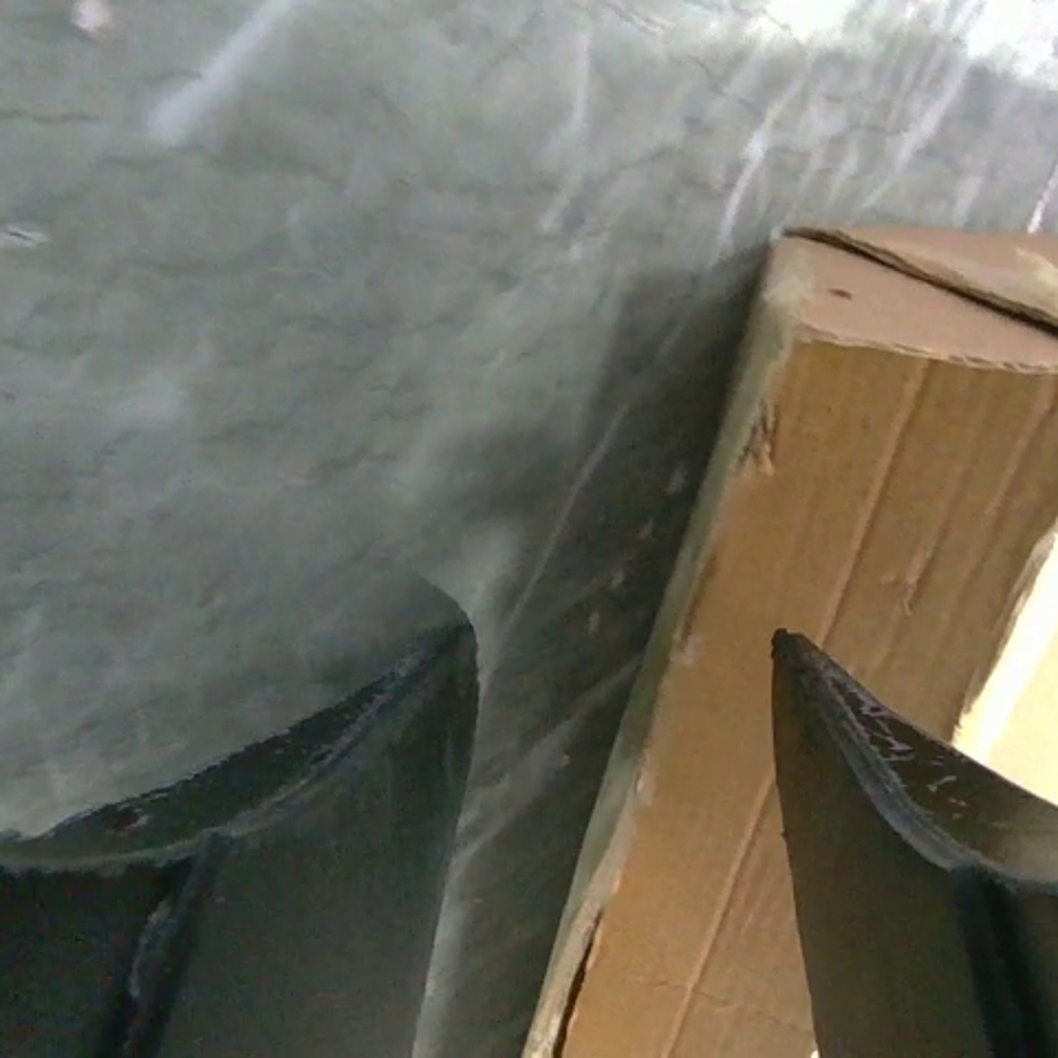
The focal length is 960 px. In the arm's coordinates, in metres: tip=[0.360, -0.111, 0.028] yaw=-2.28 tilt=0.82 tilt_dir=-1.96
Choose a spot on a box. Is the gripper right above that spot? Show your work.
Box: at (1021, 408)
Spot straight below the gripper: (543, 590)
Error right in the image ≈ 0.042 m
Error up in the image ≈ 0.040 m
Image right, in the arm's axes = (cos(yaw), sin(yaw)) = (cos(-2.28), sin(-2.28)) = (-0.651, -0.759)
Image up, in the arm's axes = (-sin(yaw), cos(yaw)) = (0.759, -0.651)
Move = error right × image right + error up × image up = 0.042 × (-0.651, -0.759) + 0.040 × (0.759, -0.651) = (0.003, -0.058) m
New position = tip + move = (0.360, -0.111) + (0.003, -0.058) = (0.363, -0.169) m
Distance to move = √(0.003² + (-0.058)²) = 0.058 m
Lined up (within 0.02 m)? 0.058 ≥ 0.02, so no
